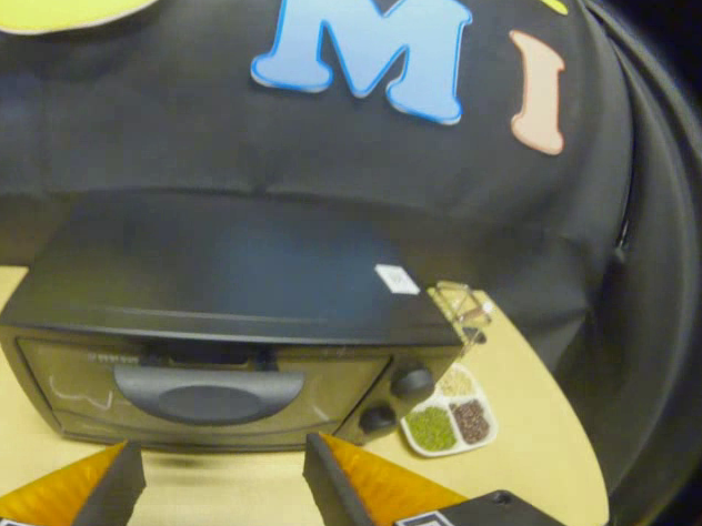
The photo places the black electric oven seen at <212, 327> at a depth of 181 millimeters.
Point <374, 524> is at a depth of 76 millimeters.
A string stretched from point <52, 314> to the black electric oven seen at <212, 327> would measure 96 millimeters.
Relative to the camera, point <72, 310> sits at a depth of 153 millimeters.
